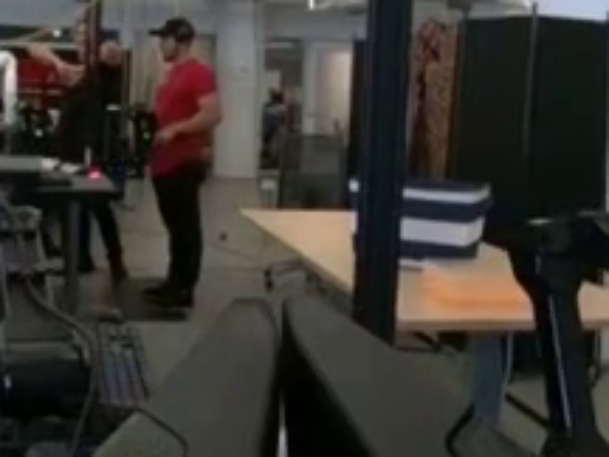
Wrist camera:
camera-to-surface at (387, 407) distance: 0.08 m.
distance the surface at (7, 7) to the surface at (480, 139): 3.00 m.
farthest of the surface at (396, 229) and the surface at (7, 7): The surface at (7, 7).
